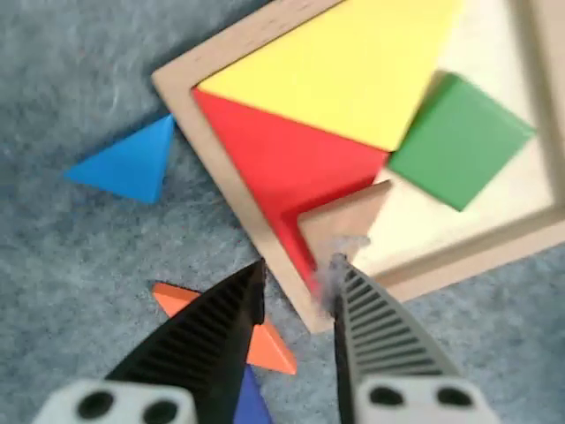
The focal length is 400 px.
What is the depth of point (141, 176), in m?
0.14
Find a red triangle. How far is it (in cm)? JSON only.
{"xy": [283, 160], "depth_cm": 13.7}
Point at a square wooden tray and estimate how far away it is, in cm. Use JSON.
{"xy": [181, 79], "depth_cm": 12.7}
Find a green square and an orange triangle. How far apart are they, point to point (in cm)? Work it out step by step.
Green square: at (459, 141), depth ≈ 13.0 cm
Orange triangle: at (265, 347), depth ≈ 17.8 cm
Offset across the image ≈ 10.6 cm
Depth offset = 17.8 − 13.0 = 4.8 cm
Total distance = √(offset across the image² + depth offset²) = √(10.6² + 4.8²) = 11.6 cm
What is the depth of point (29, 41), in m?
0.13
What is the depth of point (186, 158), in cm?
14.9
